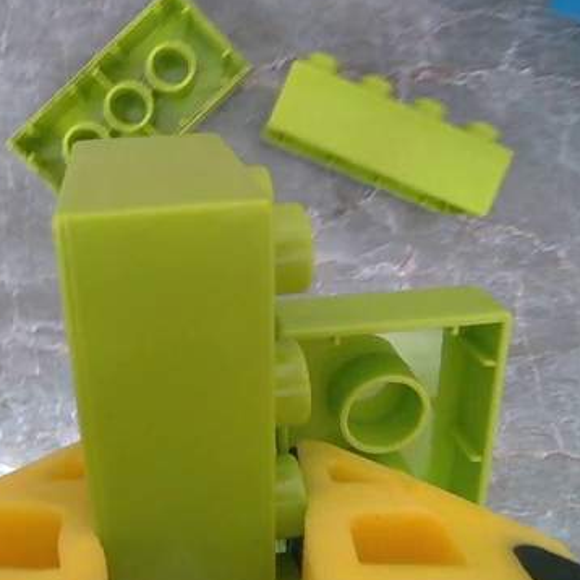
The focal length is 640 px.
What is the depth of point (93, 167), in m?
0.072
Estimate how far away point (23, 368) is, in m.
0.202
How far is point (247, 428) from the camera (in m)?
0.064
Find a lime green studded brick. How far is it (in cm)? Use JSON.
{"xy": [177, 248], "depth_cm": 5.8}
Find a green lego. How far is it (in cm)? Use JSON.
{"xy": [169, 67], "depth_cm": 18.0}
